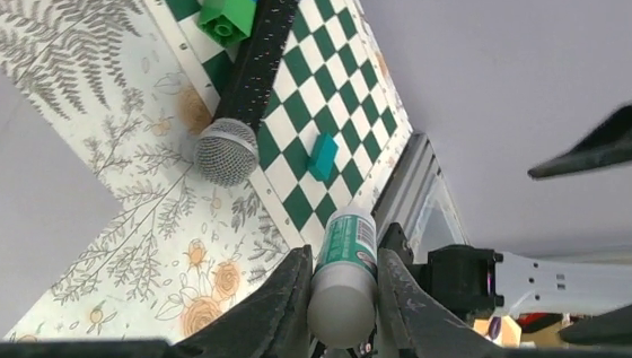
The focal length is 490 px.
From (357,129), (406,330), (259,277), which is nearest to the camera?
(406,330)

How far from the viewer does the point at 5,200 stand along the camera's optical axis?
0.933ft

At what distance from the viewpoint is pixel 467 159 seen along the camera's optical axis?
80.6 centimetres

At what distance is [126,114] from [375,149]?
36.5cm

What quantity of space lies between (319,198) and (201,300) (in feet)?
0.633

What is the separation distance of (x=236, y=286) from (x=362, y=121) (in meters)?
0.307

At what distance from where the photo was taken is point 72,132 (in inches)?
12.75

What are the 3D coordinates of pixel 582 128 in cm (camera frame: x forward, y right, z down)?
(69.3, 39.7, -7.6)

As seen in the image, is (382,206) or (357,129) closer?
(357,129)

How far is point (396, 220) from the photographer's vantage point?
2.194 feet

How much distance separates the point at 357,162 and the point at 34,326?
0.403 m

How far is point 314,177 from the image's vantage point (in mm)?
529

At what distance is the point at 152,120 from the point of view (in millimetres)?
376

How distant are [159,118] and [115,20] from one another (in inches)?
2.92

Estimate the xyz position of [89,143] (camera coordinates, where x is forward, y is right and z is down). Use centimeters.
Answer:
(33.2, -14.8, -2.3)

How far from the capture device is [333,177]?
22.00 inches

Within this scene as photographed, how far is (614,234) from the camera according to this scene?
30.62 inches

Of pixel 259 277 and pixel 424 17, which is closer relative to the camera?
pixel 259 277

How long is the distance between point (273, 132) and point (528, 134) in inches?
17.71

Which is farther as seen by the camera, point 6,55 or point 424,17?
point 424,17

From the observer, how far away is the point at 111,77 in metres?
0.353

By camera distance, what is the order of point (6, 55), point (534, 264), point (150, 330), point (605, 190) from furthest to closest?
1. point (605, 190)
2. point (534, 264)
3. point (150, 330)
4. point (6, 55)

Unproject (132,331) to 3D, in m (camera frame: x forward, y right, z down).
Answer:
(0.332, -0.123, 0.103)
